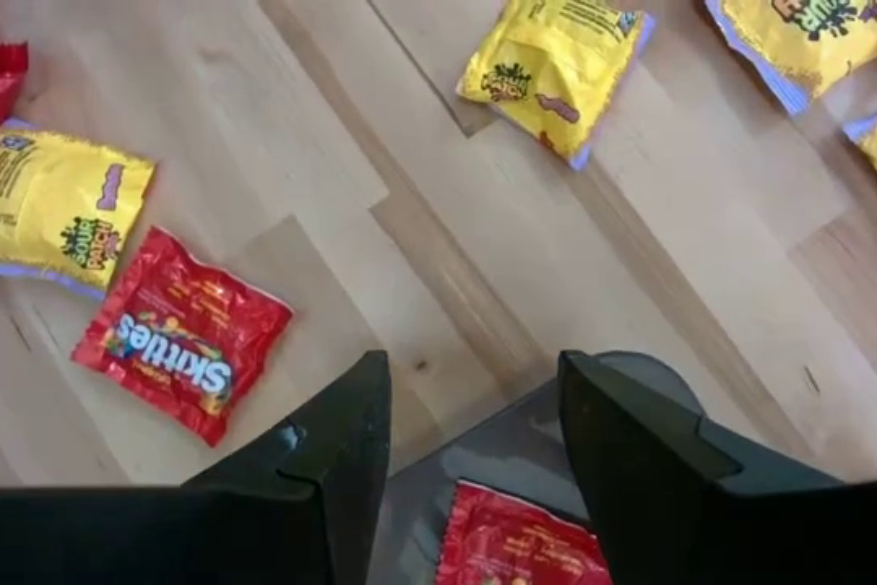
Operator: gripper too close to the yellow packet seen at (561, 49). which way should it move sideways, left or right?
Robot: left
Operator: What displacement of the red packet seen at (185, 327), in camera-frame left/right, up/down and forward/back, would make it coincide with the yellow packet seen at (561, 49)?
Robot: 168 mm right / 121 mm up / 11 mm back
